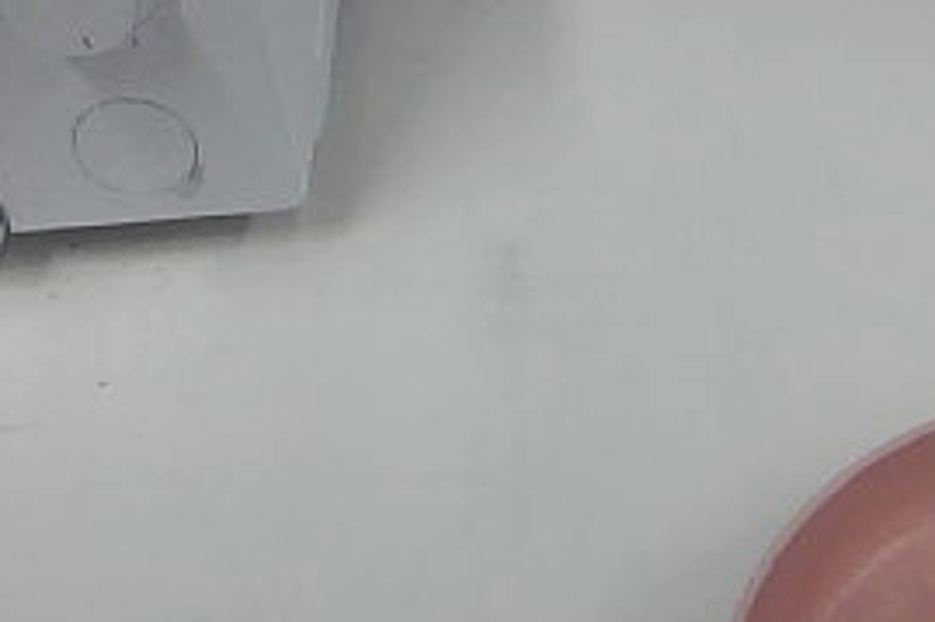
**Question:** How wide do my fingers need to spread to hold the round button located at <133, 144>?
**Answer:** Roughly 0.034 m.

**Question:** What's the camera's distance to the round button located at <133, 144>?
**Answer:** Close to 0.498 m.

